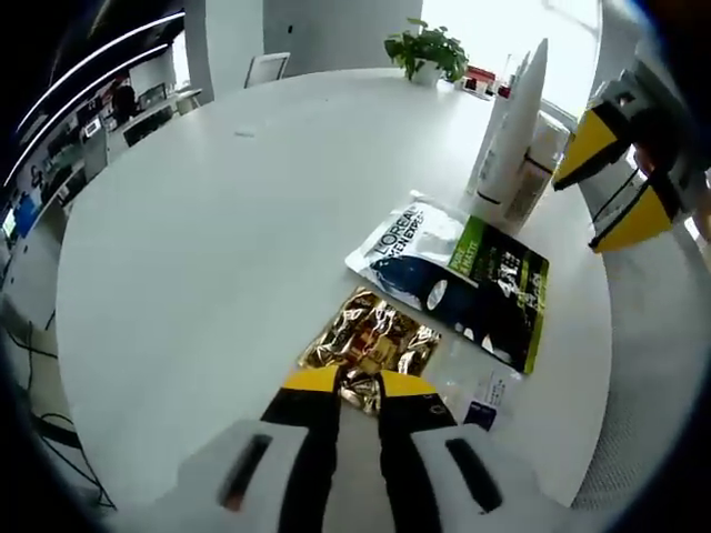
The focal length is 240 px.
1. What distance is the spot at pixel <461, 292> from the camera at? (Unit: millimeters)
153 millimeters.
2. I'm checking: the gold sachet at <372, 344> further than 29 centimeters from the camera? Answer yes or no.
No.
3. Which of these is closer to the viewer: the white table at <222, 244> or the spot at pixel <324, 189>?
The white table at <222, 244>.
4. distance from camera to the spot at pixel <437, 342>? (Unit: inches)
5.3 inches.
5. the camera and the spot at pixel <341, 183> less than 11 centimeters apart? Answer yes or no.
No.
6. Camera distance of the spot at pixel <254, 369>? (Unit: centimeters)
11.8 centimeters.
